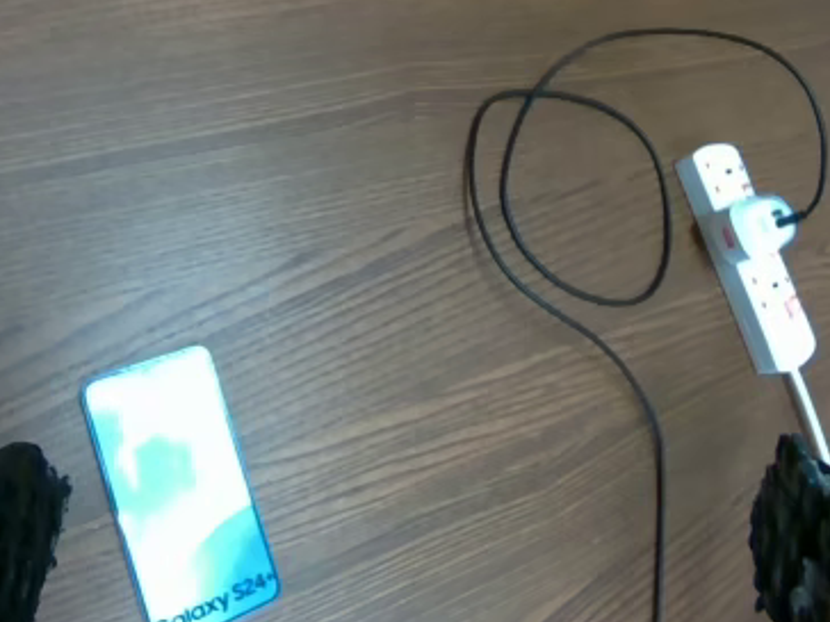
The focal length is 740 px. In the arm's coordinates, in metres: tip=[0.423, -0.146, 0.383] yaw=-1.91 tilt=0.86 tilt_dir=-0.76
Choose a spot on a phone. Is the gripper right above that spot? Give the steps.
Phone: pixel (199, 557)
Going straight down, the gripper lands at: (130, 461)
Error right in the image ≈ 0.044 m
Error up in the image ≈ -0.053 m
Image right, in the arm's axes = (cos(yaw), sin(yaw)) = (cos(-1.91), sin(-1.91)) = (-0.333, -0.943)
Image up, in the arm's axes = (-sin(yaw), cos(yaw)) = (0.943, -0.333)
Move = error right × image right + error up × image up = 0.044 × (-0.333, -0.943) + (-0.053) × (0.943, -0.333) = (-0.065, -0.024) m
Target = tip + move = (0.423, -0.146) + (-0.065, -0.024) = (0.358, -0.170) m
Length of the move = √((-0.065)² + (-0.024)²) = 0.069 m
Lined up (within 0.02 m)? 0.069 ≥ 0.02, so no
